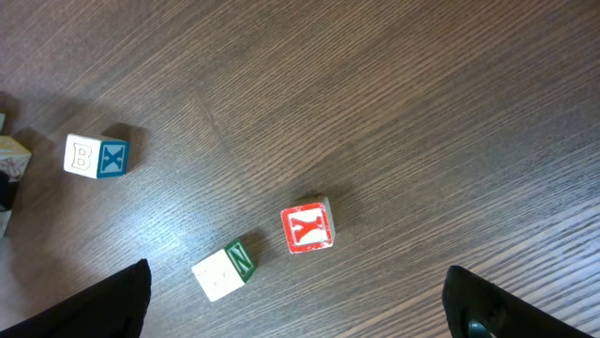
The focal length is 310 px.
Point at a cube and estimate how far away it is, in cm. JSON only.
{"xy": [95, 154], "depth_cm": 22.6}
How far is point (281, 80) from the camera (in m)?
0.226
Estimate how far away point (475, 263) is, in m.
0.210
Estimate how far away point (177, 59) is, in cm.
24.1
